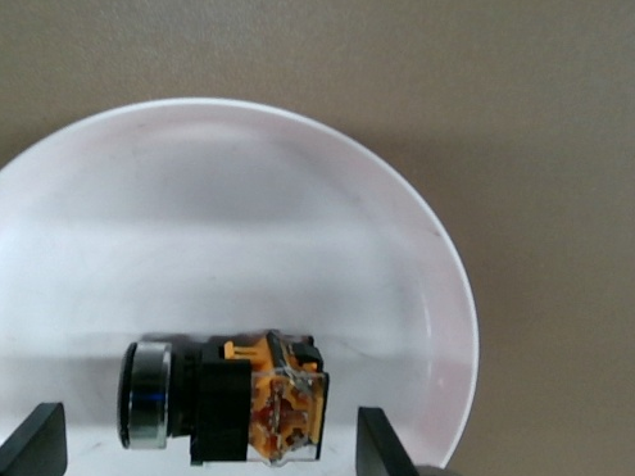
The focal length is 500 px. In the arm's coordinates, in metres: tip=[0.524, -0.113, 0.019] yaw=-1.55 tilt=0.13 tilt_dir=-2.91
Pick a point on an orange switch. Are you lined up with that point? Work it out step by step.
Orange switch: pixel (226, 397)
Where the gripper would land: (215, 419)
Gap right in the picture: about 0.004 m
Gap up in the picture: about 0.012 m
Picture right, in the arm's axes = (cos(yaw), sin(yaw)) = (cos(-1.55), sin(-1.55)) = (0.021, -1.000)
Picture up, in the arm's axes = (-sin(yaw), cos(yaw)) = (1.000, 0.021)
Move = gap right * picture right + gap up * picture up = 0.004 * (0.021, -1.000) + 0.012 * (1.000, 0.021) = (0.012, -0.004) m
Target = tip + move = (0.524, -0.113) + (0.012, -0.004) = (0.536, -0.117) m
Distance to move = sqrt(0.012^2 + (-0.004)^2) = 0.013 m
Lined up (within 0.02 m)? 0.013 < 0.02, so yes
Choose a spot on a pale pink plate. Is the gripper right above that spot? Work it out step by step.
Pale pink plate: pixel (195, 211)
Where the gripper would land: (215, 419)
Gap right in the picture: about -0.005 m
Gap up in the picture: about 0.066 m
Picture right, in the arm's axes = (cos(yaw), sin(yaw)) = (cos(-1.55), sin(-1.55)) = (0.021, -1.000)
Picture up, in the arm's axes = (-sin(yaw), cos(yaw)) = (1.000, 0.021)
Move = gap right * picture right + gap up * picture up = -0.005 * (0.021, -1.000) + 0.066 * (1.000, 0.021) = (0.066, 0.006) m
Target = tip + move = (0.524, -0.113) + (0.066, 0.006) = (0.590, -0.107) m
Distance to move = sqrt(0.066^2 + 0.006^2) = 0.066 m
Lined up (within 0.02 m)? 0.066 >= 0.02, so no
